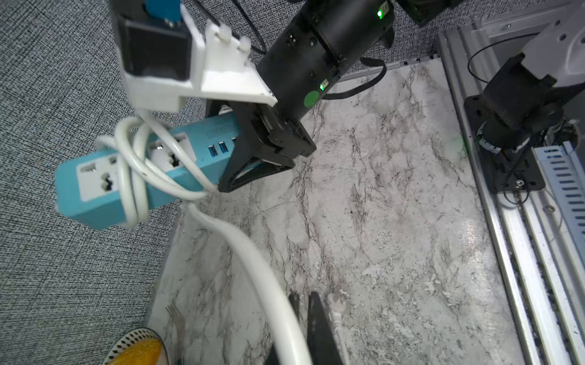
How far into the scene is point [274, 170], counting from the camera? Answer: 8.1 in.
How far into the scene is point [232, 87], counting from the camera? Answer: 5.1 in.
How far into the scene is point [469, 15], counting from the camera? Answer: 18.9 in.
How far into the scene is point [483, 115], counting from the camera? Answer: 15.6 in.
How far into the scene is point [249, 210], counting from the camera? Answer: 19.7 in.
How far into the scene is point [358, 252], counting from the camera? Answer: 15.1 in.
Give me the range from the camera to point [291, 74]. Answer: 6.2 in.
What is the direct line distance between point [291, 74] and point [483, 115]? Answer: 17.2 in.
